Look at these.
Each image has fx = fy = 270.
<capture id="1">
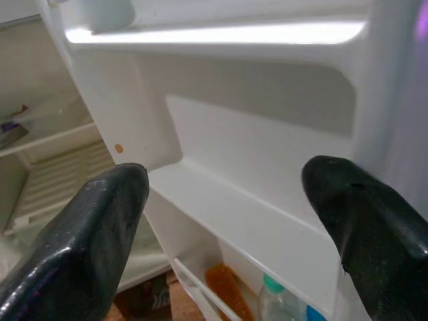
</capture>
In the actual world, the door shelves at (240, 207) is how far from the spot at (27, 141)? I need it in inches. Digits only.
18.6

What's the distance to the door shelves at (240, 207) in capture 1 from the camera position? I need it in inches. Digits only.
12.1

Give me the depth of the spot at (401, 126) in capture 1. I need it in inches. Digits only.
3.3

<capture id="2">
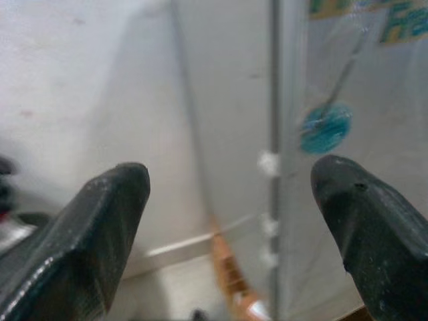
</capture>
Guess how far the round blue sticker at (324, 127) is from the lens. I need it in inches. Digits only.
11.1

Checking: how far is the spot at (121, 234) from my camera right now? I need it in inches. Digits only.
2.9

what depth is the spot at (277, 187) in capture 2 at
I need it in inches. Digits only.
14.6

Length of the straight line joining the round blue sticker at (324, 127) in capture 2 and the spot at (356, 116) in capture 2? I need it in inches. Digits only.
1.6

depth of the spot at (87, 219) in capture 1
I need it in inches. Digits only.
2.4

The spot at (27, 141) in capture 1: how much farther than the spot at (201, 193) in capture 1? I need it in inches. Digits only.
7.6

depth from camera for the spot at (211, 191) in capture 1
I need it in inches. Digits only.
13.5

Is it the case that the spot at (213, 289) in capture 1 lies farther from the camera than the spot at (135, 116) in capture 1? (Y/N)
Y

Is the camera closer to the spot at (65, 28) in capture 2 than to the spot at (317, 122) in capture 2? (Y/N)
N

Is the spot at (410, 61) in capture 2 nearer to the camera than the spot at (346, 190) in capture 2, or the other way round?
spot at (346, 190) in capture 2

